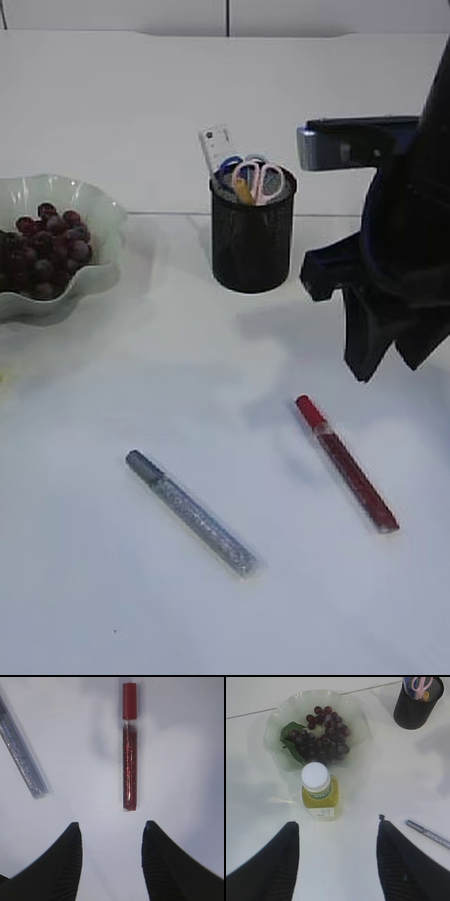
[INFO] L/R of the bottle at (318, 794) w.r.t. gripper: left
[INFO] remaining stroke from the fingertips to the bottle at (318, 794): 217 mm
